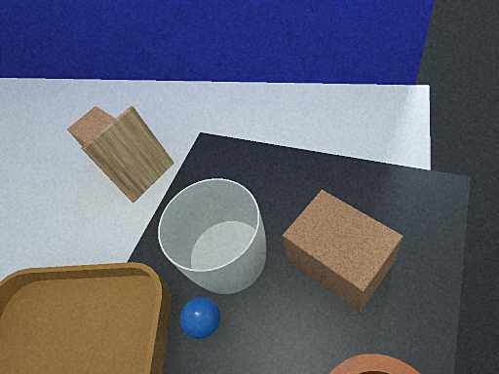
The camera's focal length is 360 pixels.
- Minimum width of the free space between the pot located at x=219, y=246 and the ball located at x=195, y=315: 0.009 m
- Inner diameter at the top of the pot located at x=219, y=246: 0.098 m
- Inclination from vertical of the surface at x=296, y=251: 1 degree
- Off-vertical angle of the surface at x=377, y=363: 90 degrees
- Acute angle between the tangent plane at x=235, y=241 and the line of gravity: 90 degrees
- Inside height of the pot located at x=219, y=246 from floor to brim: 0.079 m
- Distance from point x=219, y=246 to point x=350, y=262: 0.159 m
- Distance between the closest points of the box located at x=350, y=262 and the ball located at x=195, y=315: 0.090 m
